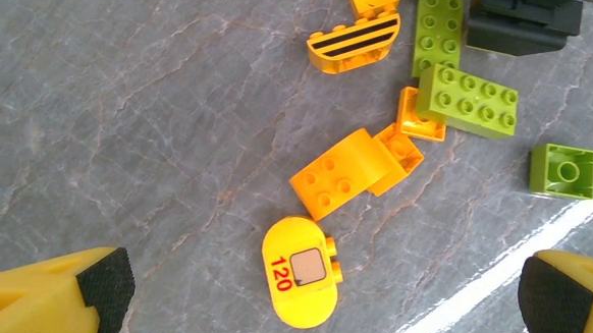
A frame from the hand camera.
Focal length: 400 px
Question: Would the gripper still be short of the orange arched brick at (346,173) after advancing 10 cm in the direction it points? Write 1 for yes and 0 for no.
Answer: 1

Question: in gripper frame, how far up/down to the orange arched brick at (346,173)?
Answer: down by 6.2 cm

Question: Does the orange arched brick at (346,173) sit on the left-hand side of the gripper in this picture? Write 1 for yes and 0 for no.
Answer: 0

